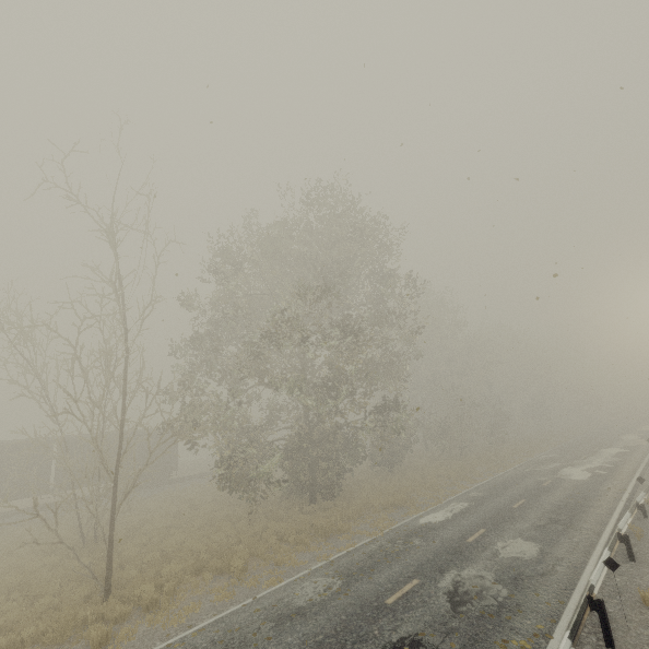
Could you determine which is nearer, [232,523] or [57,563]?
[57,563]

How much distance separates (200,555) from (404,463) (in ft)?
72.1

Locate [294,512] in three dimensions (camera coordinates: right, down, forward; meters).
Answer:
(-1.63, 10.20, 18.98)

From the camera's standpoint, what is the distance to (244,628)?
8760 mm

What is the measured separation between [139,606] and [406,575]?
8.35m

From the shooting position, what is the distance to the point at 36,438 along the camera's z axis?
16.8 meters

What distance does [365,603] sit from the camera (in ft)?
30.4

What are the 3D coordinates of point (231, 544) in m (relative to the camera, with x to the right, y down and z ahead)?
(-4.15, 9.77, 15.58)

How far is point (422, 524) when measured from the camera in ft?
49.7

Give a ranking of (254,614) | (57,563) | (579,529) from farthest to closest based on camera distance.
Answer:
(57,563), (579,529), (254,614)

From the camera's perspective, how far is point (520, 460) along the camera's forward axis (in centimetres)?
2879

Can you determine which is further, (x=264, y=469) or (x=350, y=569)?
(x=264, y=469)

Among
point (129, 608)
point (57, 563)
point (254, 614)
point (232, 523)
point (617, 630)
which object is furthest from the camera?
point (232, 523)

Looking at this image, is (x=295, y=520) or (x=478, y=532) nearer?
(x=478, y=532)

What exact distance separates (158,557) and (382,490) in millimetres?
13259

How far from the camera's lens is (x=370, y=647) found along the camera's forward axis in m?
7.54

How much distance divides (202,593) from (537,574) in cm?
1025

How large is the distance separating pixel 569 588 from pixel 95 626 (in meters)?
12.8

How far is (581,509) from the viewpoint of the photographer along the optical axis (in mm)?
15212

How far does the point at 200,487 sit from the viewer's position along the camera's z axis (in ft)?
101
